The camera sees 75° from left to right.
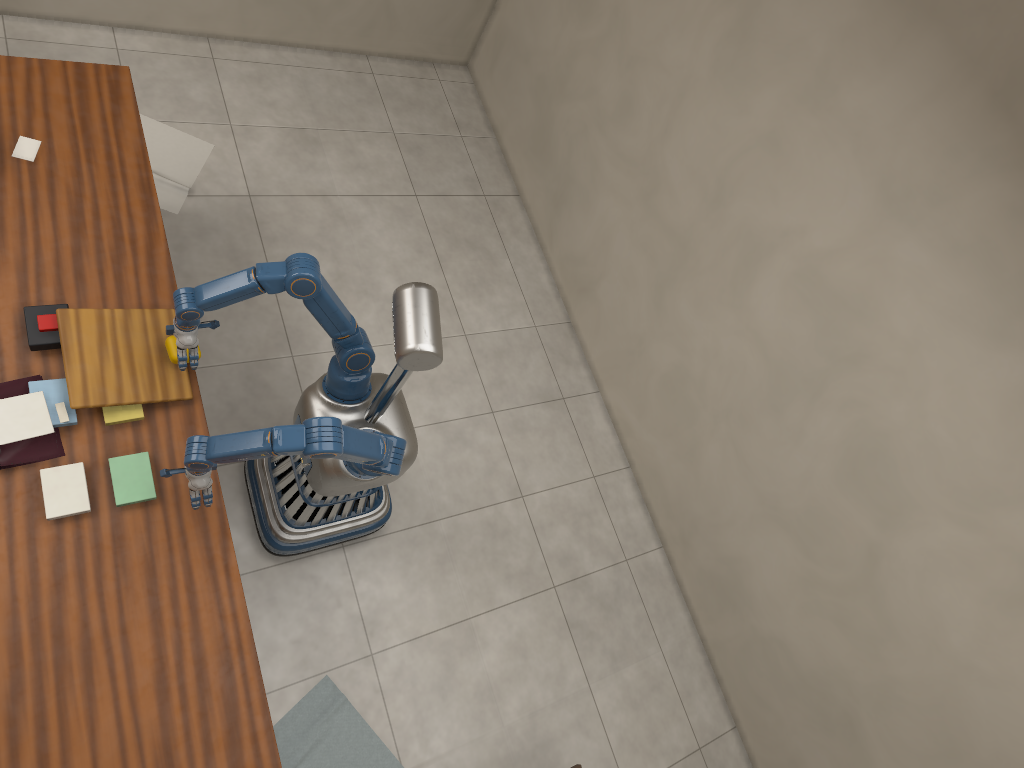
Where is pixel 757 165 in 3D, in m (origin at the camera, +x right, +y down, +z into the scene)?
(0.988, -0.879, 2.696)

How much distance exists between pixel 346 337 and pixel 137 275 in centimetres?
77.0

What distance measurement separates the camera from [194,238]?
311.4cm

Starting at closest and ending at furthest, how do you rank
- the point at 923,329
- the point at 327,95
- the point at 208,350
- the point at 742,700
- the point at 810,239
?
the point at 923,329, the point at 810,239, the point at 208,350, the point at 742,700, the point at 327,95

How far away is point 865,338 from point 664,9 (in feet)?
5.61

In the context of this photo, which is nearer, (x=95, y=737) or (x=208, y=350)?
(x=95, y=737)

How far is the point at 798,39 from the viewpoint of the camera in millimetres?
2472

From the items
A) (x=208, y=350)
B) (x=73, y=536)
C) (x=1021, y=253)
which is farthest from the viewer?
(x=208, y=350)

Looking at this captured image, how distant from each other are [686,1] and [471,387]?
1990 millimetres

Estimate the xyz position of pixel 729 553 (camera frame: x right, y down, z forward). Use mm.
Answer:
(1014, 791, 3126)

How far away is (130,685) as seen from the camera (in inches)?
67.27

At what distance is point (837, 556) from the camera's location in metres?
2.65

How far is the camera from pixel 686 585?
340.3 cm

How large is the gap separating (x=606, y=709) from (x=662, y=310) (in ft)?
6.11

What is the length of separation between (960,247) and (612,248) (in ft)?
5.48

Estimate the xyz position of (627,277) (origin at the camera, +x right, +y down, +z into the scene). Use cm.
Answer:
(59.3, -54.6, 343.9)

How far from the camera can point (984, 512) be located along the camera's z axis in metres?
2.17

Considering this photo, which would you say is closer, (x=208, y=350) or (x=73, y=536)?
(x=73, y=536)

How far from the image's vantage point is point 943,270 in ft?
7.12

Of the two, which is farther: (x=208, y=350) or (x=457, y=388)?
(x=457, y=388)

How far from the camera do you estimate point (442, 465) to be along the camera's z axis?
10.395 feet

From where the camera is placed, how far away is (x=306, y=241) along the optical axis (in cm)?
336.5

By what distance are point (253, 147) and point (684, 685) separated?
3.45 metres
